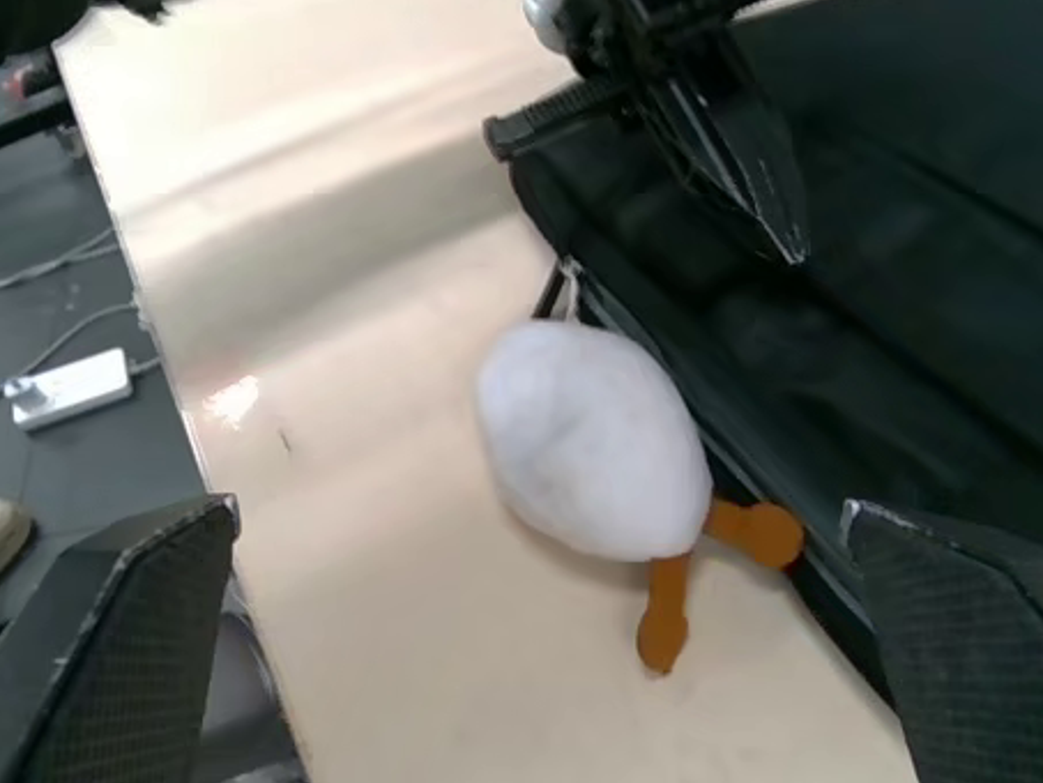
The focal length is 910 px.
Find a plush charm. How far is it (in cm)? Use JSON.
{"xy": [595, 457], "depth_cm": 26.0}
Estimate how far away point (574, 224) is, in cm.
32.7
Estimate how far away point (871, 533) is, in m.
0.099
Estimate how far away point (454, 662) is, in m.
0.262
